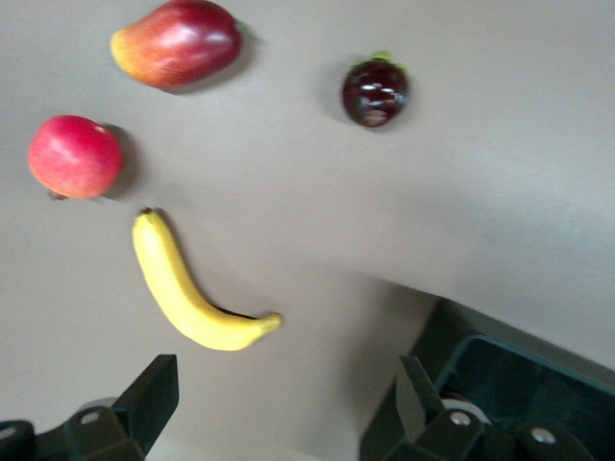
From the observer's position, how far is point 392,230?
1.300 ft

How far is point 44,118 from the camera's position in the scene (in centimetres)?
39.9

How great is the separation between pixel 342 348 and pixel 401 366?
30.2cm

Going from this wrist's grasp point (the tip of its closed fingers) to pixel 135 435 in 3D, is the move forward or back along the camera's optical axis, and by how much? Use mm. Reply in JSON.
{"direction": "back", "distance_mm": 47}

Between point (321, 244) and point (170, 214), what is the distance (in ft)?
0.560

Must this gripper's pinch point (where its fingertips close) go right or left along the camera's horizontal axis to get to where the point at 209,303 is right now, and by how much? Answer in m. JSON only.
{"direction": "left", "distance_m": 0.104}

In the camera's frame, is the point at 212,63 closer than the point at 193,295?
Yes

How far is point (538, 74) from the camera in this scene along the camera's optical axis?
13.81 inches

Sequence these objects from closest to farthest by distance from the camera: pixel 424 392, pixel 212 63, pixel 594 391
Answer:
pixel 424 392, pixel 212 63, pixel 594 391

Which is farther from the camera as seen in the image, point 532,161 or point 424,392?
point 532,161

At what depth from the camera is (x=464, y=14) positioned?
0.345 metres

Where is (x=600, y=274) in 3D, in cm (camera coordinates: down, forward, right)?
(4.2, 39.0, 30.6)

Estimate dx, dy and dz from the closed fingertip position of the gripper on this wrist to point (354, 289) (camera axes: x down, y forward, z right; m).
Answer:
(-0.001, 0.251, 0.059)

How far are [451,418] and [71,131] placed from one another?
37.7cm

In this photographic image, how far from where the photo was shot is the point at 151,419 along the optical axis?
12.7 centimetres

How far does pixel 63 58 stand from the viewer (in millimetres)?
383

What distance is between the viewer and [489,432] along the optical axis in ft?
0.339

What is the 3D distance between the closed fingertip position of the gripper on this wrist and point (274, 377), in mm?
307

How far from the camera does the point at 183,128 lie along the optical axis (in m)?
0.390

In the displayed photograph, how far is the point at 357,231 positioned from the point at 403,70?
163 millimetres

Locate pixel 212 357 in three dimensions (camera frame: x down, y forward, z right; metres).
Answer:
(0.149, 0.449, -0.118)

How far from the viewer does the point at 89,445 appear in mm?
90

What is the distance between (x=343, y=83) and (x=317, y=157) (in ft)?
0.266

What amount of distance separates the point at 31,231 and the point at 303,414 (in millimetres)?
389

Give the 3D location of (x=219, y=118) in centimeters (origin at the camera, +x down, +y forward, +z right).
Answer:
(-12.0, 38.4, -9.4)

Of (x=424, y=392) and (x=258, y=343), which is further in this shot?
(x=258, y=343)

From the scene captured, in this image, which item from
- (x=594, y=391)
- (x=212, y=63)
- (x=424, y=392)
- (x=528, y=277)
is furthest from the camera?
(x=594, y=391)
